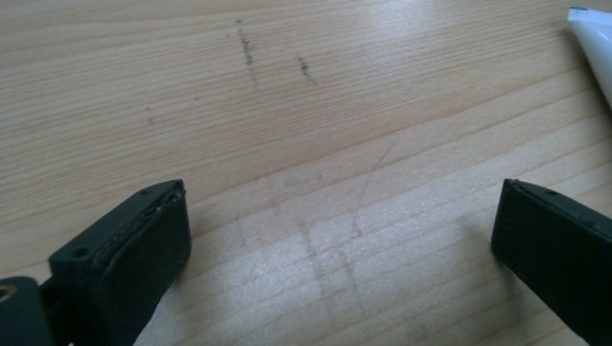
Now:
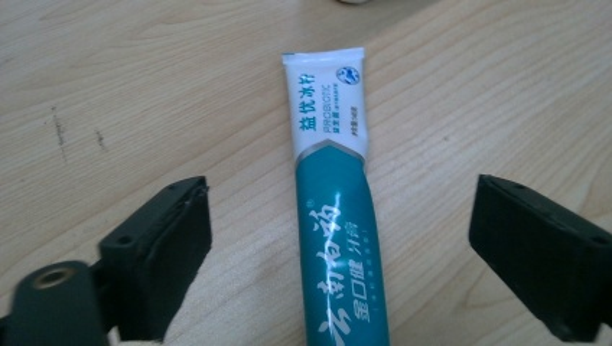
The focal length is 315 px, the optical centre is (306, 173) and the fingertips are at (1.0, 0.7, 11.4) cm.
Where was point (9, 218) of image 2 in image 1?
[176, 144]
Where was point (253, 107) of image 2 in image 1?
[520, 68]
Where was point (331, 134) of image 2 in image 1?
out of view
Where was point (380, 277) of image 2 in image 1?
out of view
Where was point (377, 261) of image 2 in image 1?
out of view
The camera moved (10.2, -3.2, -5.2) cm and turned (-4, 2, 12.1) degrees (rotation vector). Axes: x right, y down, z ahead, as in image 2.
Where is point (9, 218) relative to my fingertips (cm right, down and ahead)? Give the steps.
In image 1: (176, 144)
Lens distortion: small
Without the rotation = (176, 144) rotated by (4, -2, -12.1) degrees = (157, 151)
Disparity in x = 157 - 9 = 148 px
Pixels from centre = 157 - 306 = -149 px
Depth = (focal length × move right - pixels from centre × move ahead) / disparity = (315 × 10.2 - (-149) × (-5.2)) / 148 = (3213 - 774.8) / 148 = 2438.2 / 148 = 16.5 cm
Right of the camera = (x - centre x) × depth / focal length = (9 - 306) × 16.5 / 315 = -15.6 cm
Down from the camera = (y - centre y) × depth / focal length = (218 - 173) × 16.5 / 315 = 2.4 cm
From the fingertips = (right, down, depth) - fingertips = (-15.6, 2.4, 16.5) - (1.0, 0.7, 11.4) = (-16.6, 1.7, 5.1) cm
Between the fingers? no
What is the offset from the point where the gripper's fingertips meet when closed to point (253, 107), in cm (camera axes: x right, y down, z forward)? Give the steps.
In image 1: (520, 68)
Lens distortion: small
Without the rotation = (520, 68) rotated by (4, -2, -12.1) degrees = (482, 3)
Disparity in x = 482 - 253 = 229 px
Pixels from centre = 482 - 306 = 176 px
Depth = (focal length × move right - pixels from centre × move ahead) / disparity = (315 × 10.2 - 176 × (-5.2)) / 229 = (3213 - (-915.2)) / 229 = 4128.2 / 229 = 18.0 cm
Right of the camera = (x - centre x) × depth / focal length = (253 - 306) × 18.0 / 315 = -3.0 cm
Down from the camera = (y - centre y) × depth / focal length = (107 - 173) × 18.0 / 315 = -3.8 cm
From the fingertips = (right, down, depth) - fingertips = (-3.0, -3.8, 18.0) - (1.0, 0.7, 11.4) = (-4.0, -4.5, 6.6) cm
Between the fingers? no
